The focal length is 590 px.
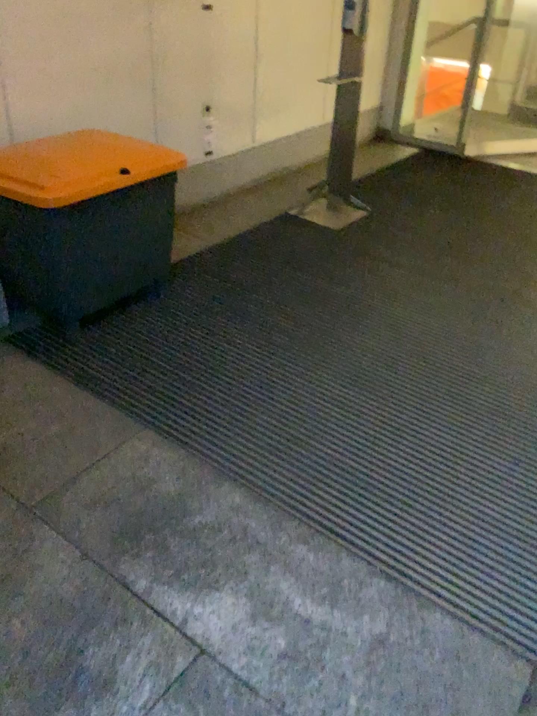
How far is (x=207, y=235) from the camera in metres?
3.63

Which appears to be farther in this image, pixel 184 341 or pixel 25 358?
pixel 184 341

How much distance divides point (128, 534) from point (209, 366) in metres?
0.90

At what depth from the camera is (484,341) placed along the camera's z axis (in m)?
2.78

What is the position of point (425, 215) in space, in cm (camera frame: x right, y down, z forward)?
(110, -94, 412)

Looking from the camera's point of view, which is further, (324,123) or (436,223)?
(324,123)

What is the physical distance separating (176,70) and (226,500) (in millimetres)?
2578

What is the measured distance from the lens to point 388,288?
3.17 meters

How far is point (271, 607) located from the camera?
5.17 ft

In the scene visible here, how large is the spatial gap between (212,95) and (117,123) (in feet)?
2.55

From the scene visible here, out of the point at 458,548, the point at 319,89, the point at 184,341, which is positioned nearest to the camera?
the point at 458,548

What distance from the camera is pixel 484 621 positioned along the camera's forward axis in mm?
1575

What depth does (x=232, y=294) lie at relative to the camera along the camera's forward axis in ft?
9.96

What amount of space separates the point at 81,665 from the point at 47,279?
147 cm

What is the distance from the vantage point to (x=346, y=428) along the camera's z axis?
2.21 meters

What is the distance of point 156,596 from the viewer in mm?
1583

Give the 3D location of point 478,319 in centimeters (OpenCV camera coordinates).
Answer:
(105, -16, 294)

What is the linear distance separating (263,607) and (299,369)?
113cm

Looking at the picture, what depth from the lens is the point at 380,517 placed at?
1.86m

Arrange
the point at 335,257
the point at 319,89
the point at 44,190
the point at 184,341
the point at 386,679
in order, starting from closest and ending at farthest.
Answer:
1. the point at 386,679
2. the point at 44,190
3. the point at 184,341
4. the point at 335,257
5. the point at 319,89

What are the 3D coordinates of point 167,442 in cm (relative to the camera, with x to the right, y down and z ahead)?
(-35, 32, 209)

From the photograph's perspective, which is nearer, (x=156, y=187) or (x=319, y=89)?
(x=156, y=187)

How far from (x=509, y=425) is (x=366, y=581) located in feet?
3.18
